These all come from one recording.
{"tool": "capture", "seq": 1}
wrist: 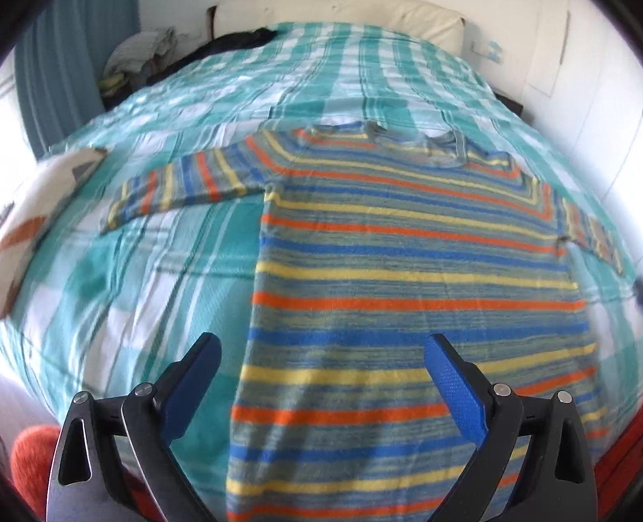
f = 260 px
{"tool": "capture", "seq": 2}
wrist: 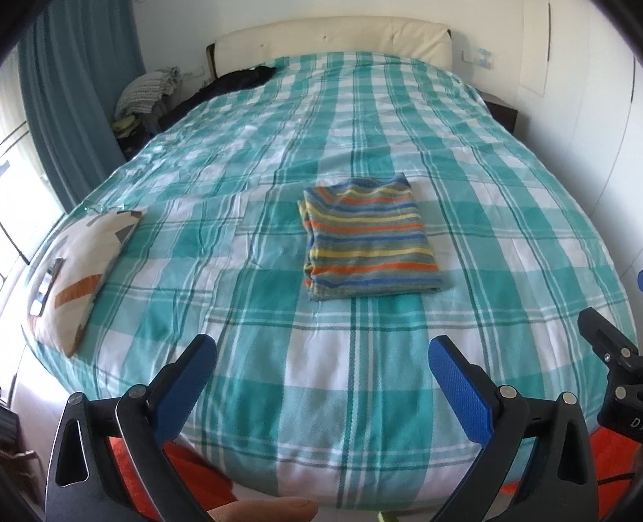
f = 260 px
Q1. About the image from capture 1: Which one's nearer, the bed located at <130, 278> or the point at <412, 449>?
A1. Of the bed located at <130, 278> and the point at <412, 449>, the shallower in depth is the point at <412, 449>.

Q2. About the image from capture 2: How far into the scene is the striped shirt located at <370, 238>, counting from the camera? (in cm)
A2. Along the camera's viewing axis, the striped shirt located at <370, 238> is 39.6 centimetres out.

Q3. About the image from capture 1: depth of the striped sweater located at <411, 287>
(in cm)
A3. The striped sweater located at <411, 287> lies at roughly 19.6 centimetres from the camera.

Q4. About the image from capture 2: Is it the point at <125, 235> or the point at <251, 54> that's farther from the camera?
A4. Out of the point at <125, 235> and the point at <251, 54>, the one further from the camera is the point at <251, 54>.

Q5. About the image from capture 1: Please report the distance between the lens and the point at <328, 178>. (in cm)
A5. The point at <328, 178> is at a depth of 27.9 centimetres.

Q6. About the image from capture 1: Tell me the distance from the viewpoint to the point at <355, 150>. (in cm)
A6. The point at <355, 150> appears at a camera distance of 32.0 centimetres.

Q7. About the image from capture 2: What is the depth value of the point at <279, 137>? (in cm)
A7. The range from the camera to the point at <279, 137> is 72.5 centimetres.

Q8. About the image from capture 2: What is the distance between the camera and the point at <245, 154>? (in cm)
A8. The range from the camera to the point at <245, 154> is 66.5 centimetres.

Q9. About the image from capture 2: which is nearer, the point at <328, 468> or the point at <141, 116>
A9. Of the point at <328, 468> and the point at <141, 116>, the one in front from the camera's view is the point at <328, 468>.

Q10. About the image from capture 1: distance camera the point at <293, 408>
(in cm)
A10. In camera coordinates, the point at <293, 408> has a depth of 14.0 centimetres.

